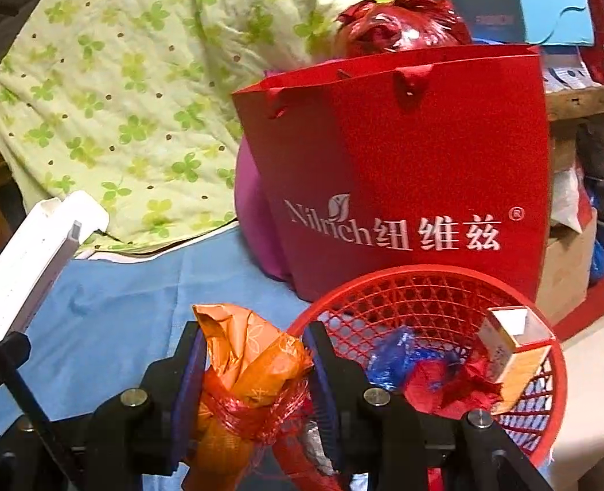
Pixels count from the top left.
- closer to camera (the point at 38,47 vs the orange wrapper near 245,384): orange wrapper near 245,384
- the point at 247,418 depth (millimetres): 105
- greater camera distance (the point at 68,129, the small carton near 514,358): point at 68,129
